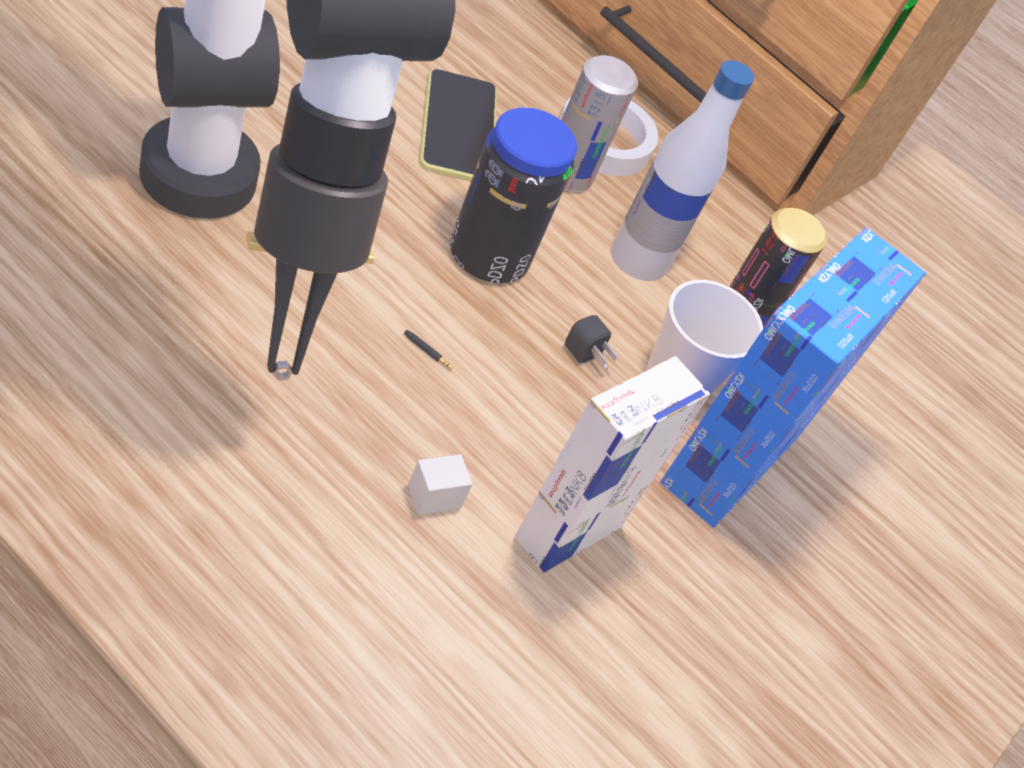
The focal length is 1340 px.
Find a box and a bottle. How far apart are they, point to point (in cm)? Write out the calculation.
Box: pixel (790, 374), depth ≈ 97.9 cm
Bottle: pixel (680, 180), depth ≈ 117.7 cm
Difference in the image plane ≈ 18.1 cm
Depth difference = 117.7 − 97.9 = 19.8 cm
Total distance = √(difference in the image plane² + depth difference²) = √(18.1² + 19.8²) = 26.8 cm
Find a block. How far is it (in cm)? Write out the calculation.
Location: (439, 484)
Opposite edges: (410, 488), (470, 479)
Span in pixels = √((470 − 410)² + (488 − 479)²) = 61 px
Actual span ≈ 4.8 cm
Distance from the camera = focal length × actual span ÷ span in pixels = 1340 × 4.8 ÷ 61 = 105.4 cm
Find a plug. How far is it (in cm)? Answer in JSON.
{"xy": [426, 348], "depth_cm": 113.6}
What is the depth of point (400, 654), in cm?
96.1
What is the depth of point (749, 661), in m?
1.044
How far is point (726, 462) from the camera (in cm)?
106.6
